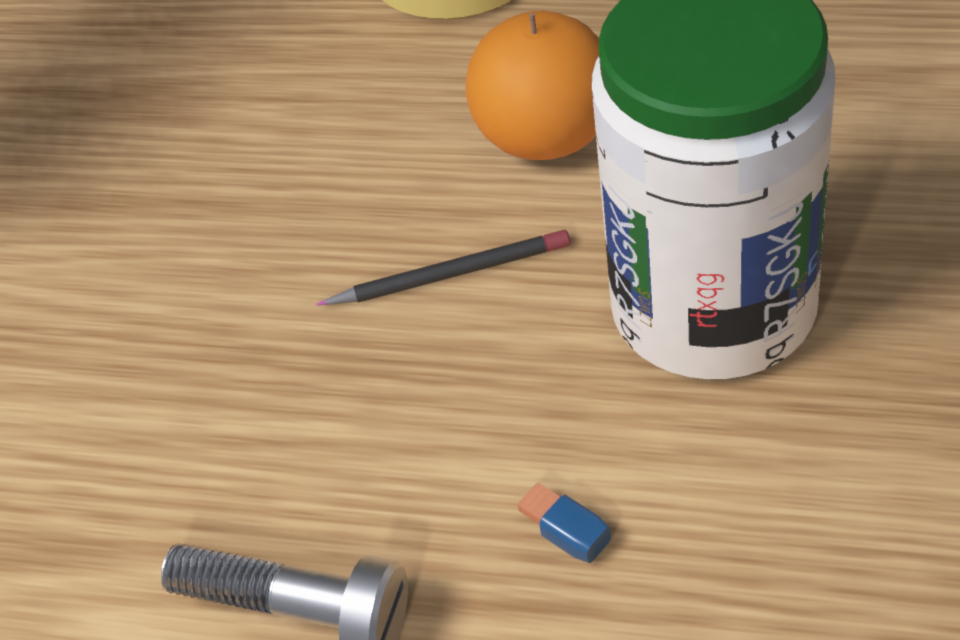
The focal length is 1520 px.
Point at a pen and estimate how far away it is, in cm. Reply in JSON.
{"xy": [452, 268], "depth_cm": 68.5}
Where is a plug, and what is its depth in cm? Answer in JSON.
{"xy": [566, 523], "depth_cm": 58.6}
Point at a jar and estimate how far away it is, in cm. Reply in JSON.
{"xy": [714, 177], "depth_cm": 53.9}
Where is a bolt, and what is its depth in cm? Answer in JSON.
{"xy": [295, 589], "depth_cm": 56.5}
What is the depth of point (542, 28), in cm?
69.3
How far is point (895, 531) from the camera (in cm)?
58.2
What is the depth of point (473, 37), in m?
0.796
